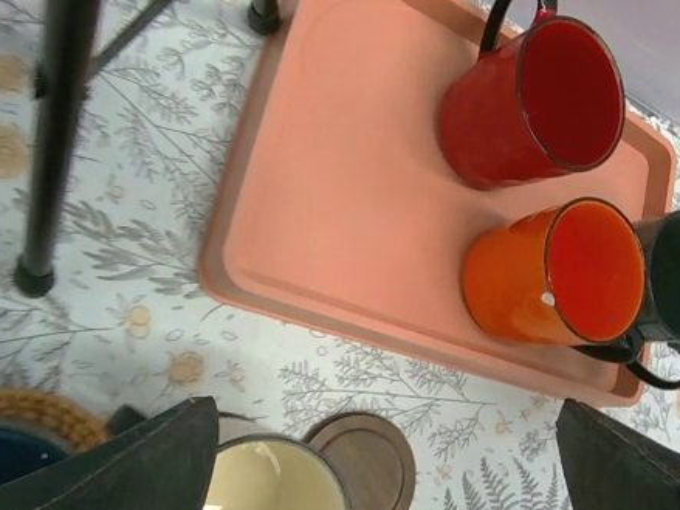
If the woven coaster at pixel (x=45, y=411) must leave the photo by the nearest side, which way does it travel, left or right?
Left.
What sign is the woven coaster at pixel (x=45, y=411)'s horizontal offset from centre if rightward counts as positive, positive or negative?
Negative.
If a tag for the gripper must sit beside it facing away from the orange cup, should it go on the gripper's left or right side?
Left.
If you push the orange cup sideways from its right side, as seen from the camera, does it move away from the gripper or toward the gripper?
Toward the gripper.
